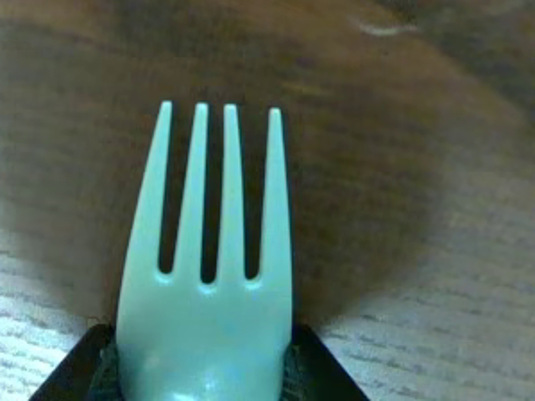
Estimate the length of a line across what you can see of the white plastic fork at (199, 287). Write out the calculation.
Physical size ≈ 2.5 cm
Opposite edges: (122, 287), (290, 287)
Size in the image = 290 - 122 = 168 px
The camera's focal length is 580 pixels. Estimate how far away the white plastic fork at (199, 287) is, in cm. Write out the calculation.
Depth = focal length * physical size / size in the image = 580 * 2.5 / 168 = 8.6 cm
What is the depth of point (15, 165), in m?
0.090
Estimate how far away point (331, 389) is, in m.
0.069
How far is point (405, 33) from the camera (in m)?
0.080
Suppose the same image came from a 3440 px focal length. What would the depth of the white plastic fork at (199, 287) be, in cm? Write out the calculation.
Depth = focal length * physical size / size in the image = 3440 * 2.5 / 168 = 51.2 cm
